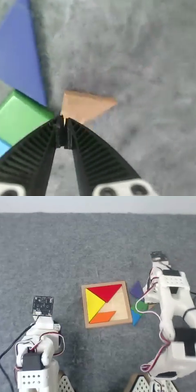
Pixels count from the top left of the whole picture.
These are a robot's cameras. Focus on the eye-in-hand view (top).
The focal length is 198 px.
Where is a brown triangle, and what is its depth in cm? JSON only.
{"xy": [87, 105], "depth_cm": 12.5}
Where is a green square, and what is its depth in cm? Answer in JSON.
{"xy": [16, 116], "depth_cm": 12.7}
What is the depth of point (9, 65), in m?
0.115
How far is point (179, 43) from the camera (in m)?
0.117
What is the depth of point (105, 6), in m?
0.111
